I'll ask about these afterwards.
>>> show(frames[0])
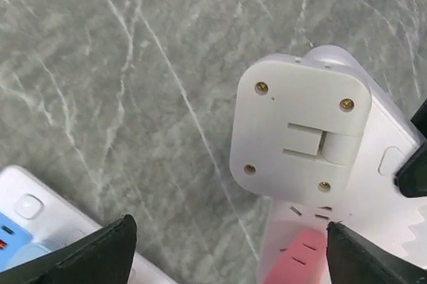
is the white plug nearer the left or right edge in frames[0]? Right.
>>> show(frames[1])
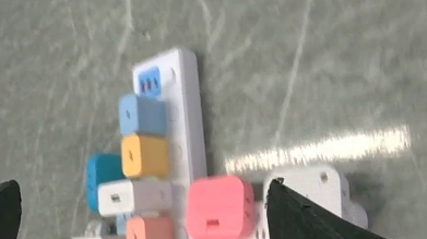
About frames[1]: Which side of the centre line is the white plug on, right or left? Left.
